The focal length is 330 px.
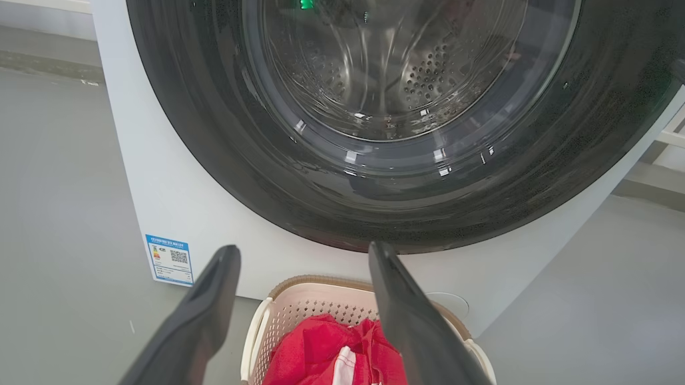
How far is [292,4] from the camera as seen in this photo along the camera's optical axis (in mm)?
344

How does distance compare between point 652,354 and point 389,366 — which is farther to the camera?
point 652,354

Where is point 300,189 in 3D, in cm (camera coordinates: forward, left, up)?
(42.7, 5.5, 0.3)

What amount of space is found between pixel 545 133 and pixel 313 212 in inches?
11.09

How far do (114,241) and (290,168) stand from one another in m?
0.433

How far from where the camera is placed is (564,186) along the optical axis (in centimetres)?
38.0

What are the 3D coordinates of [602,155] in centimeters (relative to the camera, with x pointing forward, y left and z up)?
(35.0, -26.6, 3.8)

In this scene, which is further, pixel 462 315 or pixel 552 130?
pixel 462 315

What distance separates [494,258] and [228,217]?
382mm

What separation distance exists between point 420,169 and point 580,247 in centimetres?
93.1

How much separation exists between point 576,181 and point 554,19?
0.169 meters

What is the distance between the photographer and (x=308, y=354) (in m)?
0.441

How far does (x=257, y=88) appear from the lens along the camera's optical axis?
36.1 cm

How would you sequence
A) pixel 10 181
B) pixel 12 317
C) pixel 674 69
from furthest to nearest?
pixel 10 181 → pixel 12 317 → pixel 674 69

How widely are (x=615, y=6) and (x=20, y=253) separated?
2.905 feet

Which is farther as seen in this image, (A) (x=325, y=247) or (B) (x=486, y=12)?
(A) (x=325, y=247)

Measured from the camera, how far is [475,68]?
38.3 centimetres

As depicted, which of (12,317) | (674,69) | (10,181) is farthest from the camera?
(10,181)

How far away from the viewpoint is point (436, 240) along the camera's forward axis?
432mm

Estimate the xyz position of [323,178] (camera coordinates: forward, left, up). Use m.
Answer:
(0.425, 0.024, 0.018)

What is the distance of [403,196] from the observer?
1.410 feet

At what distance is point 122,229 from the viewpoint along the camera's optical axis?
618 mm

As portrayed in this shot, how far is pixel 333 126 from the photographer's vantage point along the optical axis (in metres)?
0.413
